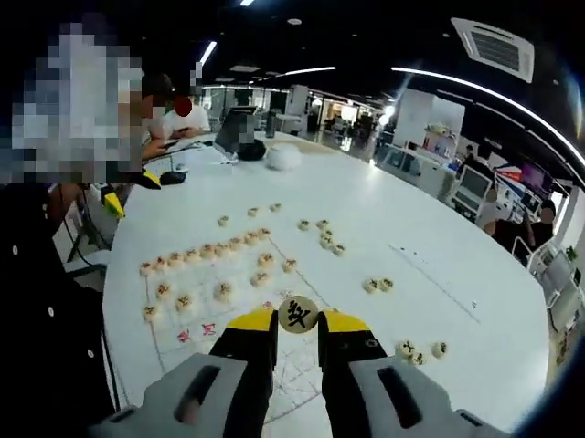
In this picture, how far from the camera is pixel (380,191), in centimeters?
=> 69.0 cm
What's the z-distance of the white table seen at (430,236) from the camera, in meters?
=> 0.460 m
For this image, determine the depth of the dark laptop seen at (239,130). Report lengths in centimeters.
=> 70.2 cm
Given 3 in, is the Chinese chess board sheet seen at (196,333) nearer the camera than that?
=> No
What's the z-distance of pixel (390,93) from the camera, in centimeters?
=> 387.2 cm
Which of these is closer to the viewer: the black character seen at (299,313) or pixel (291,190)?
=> The black character seen at (299,313)
